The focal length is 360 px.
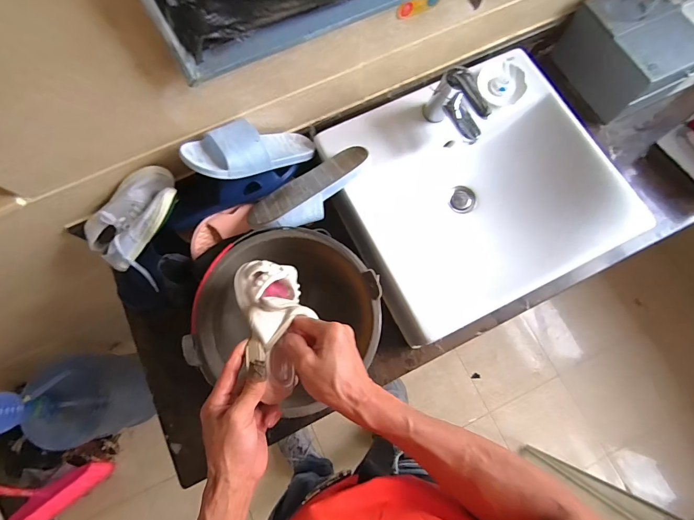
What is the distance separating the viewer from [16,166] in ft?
1.74

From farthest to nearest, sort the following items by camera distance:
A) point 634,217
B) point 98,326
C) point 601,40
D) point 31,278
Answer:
point 98,326
point 31,278
point 601,40
point 634,217

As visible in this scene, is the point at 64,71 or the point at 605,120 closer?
the point at 64,71

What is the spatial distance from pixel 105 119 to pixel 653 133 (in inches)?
44.08

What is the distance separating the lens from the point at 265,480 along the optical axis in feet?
4.07

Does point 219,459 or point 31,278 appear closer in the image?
point 219,459

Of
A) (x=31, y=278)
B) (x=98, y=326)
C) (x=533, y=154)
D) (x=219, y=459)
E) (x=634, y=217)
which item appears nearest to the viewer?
(x=219, y=459)

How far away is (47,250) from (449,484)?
1.05 m

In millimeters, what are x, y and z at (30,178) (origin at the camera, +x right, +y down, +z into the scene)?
(-487, -125, 555)

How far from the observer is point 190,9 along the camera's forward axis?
410 mm

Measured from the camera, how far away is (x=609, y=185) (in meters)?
0.62

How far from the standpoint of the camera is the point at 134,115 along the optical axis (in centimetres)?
55.6

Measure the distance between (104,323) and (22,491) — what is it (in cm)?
51.6

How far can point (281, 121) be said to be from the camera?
69.3cm

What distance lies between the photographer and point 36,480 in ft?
4.02

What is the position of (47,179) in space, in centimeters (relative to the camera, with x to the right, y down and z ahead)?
(-47.5, -12.8, 57.2)

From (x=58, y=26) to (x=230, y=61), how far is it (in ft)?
0.61

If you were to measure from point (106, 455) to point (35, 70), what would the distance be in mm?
1296

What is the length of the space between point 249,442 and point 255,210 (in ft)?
1.32

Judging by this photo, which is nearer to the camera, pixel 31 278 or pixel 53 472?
pixel 31 278

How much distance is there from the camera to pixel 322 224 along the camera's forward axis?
0.81 meters

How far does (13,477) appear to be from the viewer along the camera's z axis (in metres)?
1.19

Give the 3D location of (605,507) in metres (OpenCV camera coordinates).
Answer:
(0.839, 0.801, 1.167)
